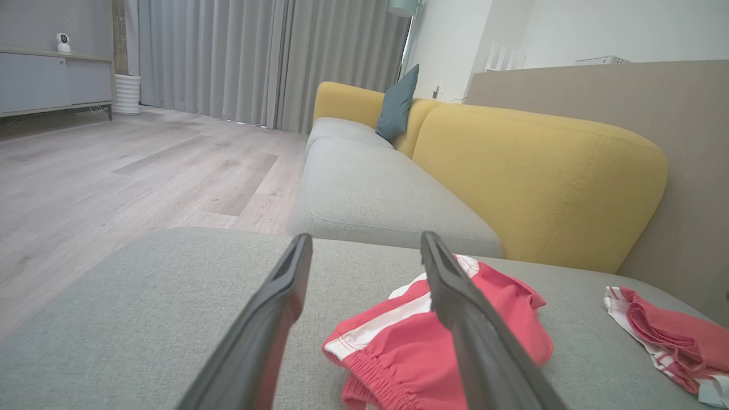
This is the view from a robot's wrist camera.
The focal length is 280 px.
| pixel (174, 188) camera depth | 1380 millimetres. |
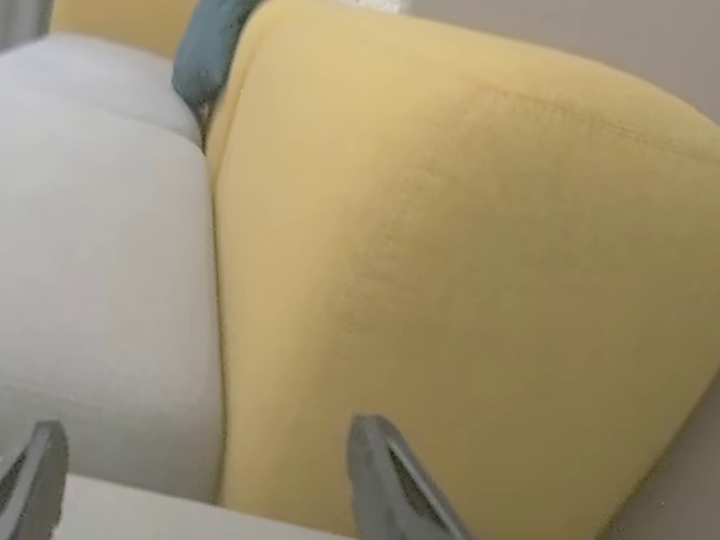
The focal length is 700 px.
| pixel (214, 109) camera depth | 1749 millimetres. |
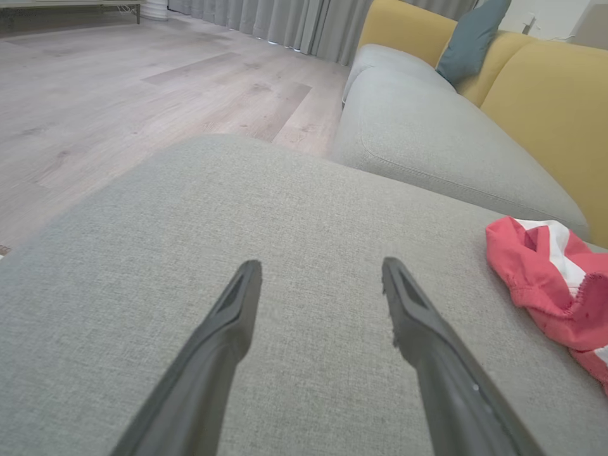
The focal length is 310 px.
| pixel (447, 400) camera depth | 59 millimetres. |
